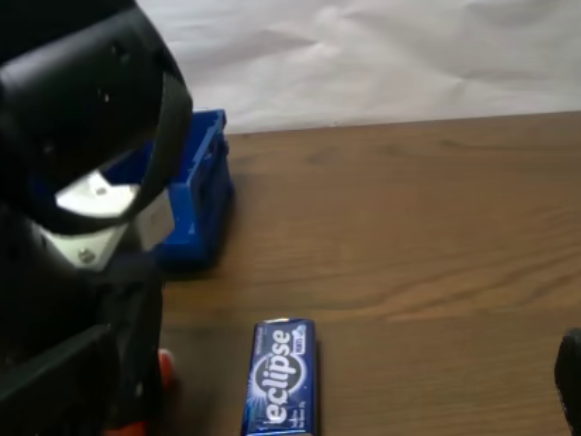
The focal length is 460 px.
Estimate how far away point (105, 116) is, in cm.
14.4
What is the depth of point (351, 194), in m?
0.48
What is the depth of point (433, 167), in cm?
51.8
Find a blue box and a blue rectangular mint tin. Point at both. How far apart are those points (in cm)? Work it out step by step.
Blue box: at (200, 188), depth ≈ 36.8 cm
Blue rectangular mint tin: at (279, 408), depth ≈ 24.6 cm
Offset across the image ≈ 14.1 cm
Depth offset = 36.8 - 24.6 = 12.2 cm
Distance = √(offset across the image² + depth offset²) = √(14.1² + 12.2²) = 18.6 cm
